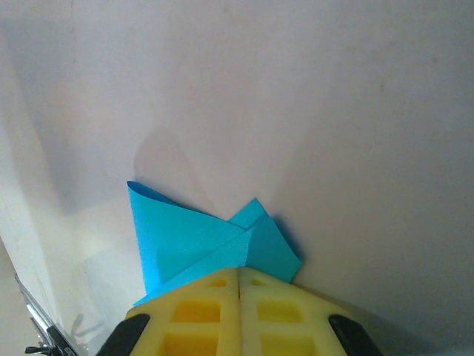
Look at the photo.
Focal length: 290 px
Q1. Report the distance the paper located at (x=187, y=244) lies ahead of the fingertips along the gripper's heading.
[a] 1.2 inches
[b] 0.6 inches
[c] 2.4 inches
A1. [b]

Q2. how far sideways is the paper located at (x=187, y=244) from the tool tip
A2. Left 0.8 inches

